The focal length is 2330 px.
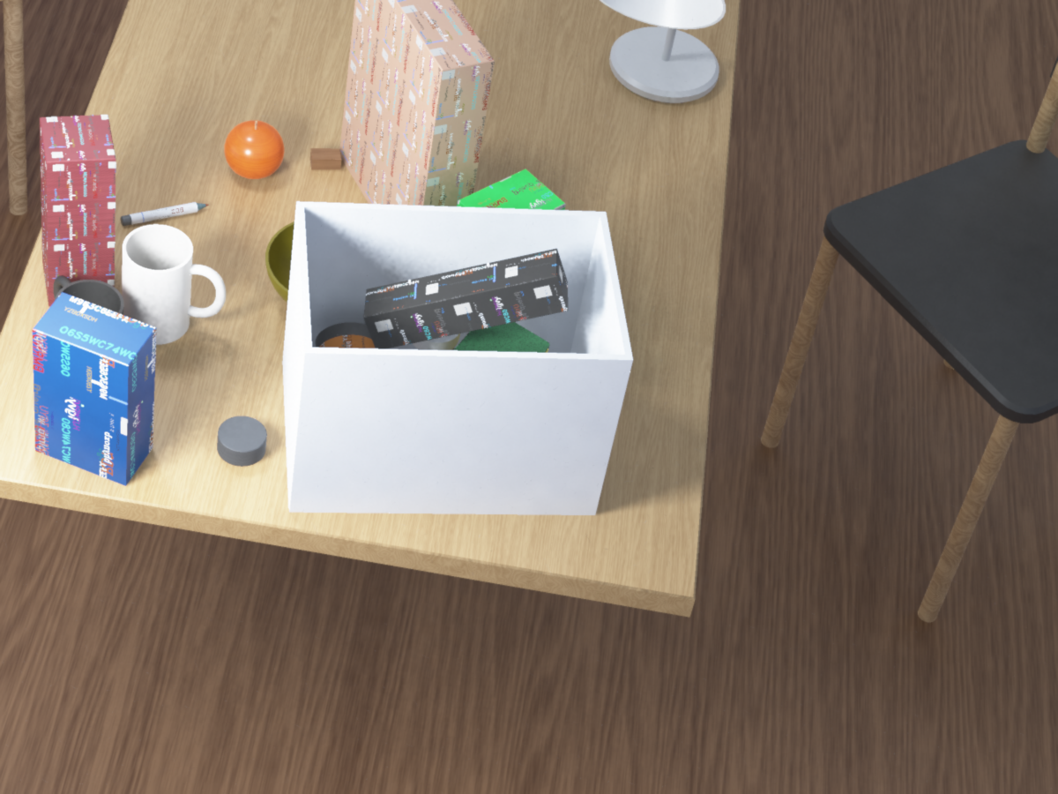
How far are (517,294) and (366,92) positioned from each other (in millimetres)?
406

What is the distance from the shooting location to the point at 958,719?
3.27 meters

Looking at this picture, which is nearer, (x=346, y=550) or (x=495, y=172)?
(x=346, y=550)

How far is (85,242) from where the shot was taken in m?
2.33

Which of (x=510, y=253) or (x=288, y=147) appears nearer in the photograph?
(x=510, y=253)

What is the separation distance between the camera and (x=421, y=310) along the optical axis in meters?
2.20

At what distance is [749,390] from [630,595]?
1459 mm

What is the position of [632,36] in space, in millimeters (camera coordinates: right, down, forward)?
(124, -432, 2799)

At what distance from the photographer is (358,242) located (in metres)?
2.25

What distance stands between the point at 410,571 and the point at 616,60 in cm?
89.7

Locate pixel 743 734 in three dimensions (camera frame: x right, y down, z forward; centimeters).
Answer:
(29.5, 46.4, 320.5)

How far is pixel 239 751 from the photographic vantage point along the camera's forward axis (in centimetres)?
307.4

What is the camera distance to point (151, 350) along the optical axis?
85.09 inches

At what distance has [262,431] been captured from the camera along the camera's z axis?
2.28 m

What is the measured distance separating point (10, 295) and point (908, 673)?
57.93 inches

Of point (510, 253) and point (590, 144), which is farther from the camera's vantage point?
point (590, 144)

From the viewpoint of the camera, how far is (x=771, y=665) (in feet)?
10.81
